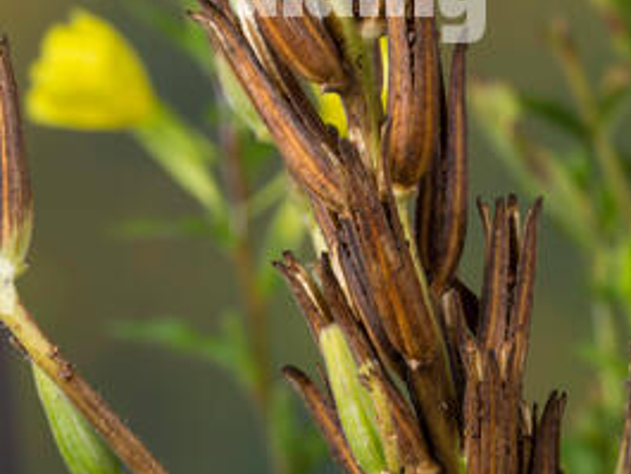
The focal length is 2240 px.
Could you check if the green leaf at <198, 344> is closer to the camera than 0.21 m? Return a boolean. false
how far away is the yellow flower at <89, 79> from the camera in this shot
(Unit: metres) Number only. 0.415
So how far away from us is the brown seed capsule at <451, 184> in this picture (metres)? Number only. 0.250
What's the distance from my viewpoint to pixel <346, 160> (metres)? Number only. 0.243
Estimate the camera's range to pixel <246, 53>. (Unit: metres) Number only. 0.246
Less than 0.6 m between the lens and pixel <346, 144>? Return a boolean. true
